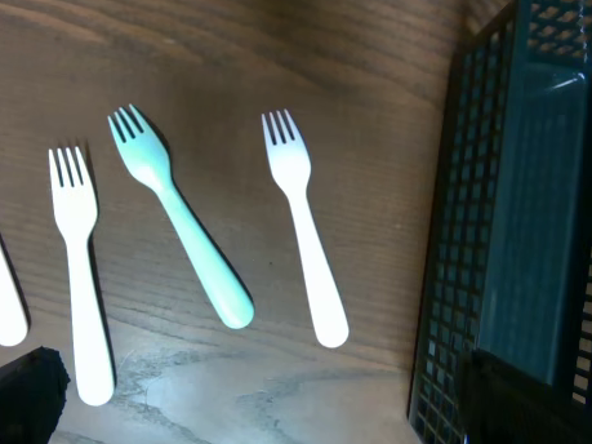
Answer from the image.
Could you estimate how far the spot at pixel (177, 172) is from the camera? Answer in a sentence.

Relative to the camera, the spot at pixel (177, 172) sits at a depth of 264 millimeters.

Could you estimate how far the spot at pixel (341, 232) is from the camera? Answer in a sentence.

Relative to the camera, the spot at pixel (341, 232) sits at a depth of 284 millimeters.

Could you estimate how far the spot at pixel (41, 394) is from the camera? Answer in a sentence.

Relative to the camera, the spot at pixel (41, 394) sits at a depth of 83 millimeters.

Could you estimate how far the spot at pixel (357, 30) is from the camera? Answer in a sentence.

Relative to the camera, the spot at pixel (357, 30) sits at a depth of 287 millimeters.

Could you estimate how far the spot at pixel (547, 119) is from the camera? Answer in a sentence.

Relative to the camera, the spot at pixel (547, 119) sits at a depth of 307 millimeters.

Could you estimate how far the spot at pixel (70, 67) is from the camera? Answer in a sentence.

Relative to the camera, the spot at pixel (70, 67) sits at a depth of 252 millimeters.

